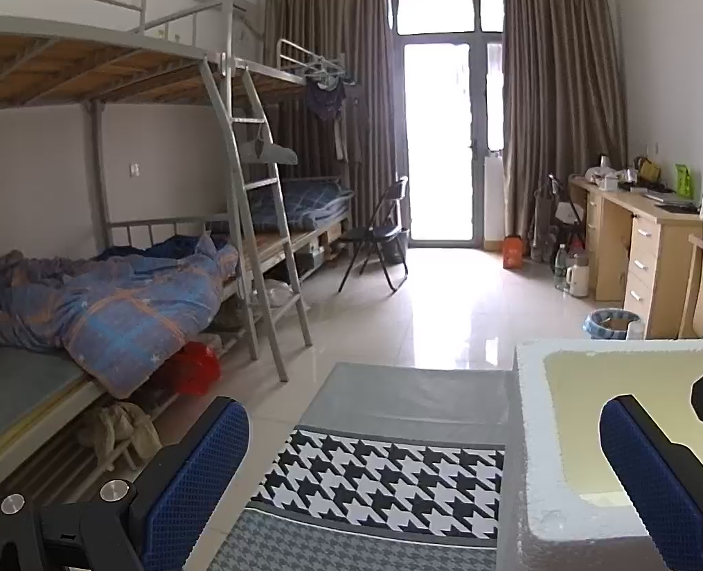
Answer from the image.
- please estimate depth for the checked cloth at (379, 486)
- ~36.9 cm
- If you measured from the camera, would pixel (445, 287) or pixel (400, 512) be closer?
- Pixel (400, 512)
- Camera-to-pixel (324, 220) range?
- ~330.9 cm
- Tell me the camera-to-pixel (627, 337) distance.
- ~152.7 cm
